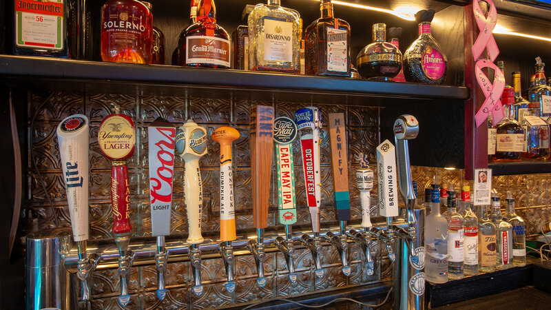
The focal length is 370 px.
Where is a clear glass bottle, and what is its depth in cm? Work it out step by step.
Position in the image: (436, 242)
Opposite edges: (435, 184), (437, 282)
Span in pixels = sqrt((437 - 435)^2 + (282 - 184)^2) = 98 px
Real span: about 29.6 cm
Depth = focal length * real span / span in pixels = 370 * 29.6 / 98 = 111.8 cm
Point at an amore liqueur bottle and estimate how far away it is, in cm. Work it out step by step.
Position in the image: (425, 54)
Opposite edges: (423, 9), (425, 83)
Span in pixels = sqrt((425 - 423)^2 + (83 - 9)^2) = 74 px
Real span: about 20.5 cm
Depth = focal length * real span / span in pixels = 370 * 20.5 / 74 = 102.5 cm
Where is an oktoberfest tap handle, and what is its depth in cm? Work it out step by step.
Position in the image: (311, 159)
Opposite edges: (307, 107), (315, 233)
Span in pixels = sqrt((315 - 307)^2 + (233 - 107)^2) = 126 px
Real span: about 33.0 cm
Depth = focal length * real span / span in pixels = 370 * 33.0 / 126 = 96.9 cm
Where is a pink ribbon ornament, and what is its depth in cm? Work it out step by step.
Position in the image: (490, 93)
Opposite edges: (487, 60), (494, 123)
Span in pixels = sqrt((494 - 487)^2 + (123 - 60)^2) = 63 px
Real span: about 17.9 cm
Depth = focal length * real span / span in pixels = 370 * 17.9 / 63 = 105.1 cm
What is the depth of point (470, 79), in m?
1.03
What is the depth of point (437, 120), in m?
1.11
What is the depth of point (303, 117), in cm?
96.7
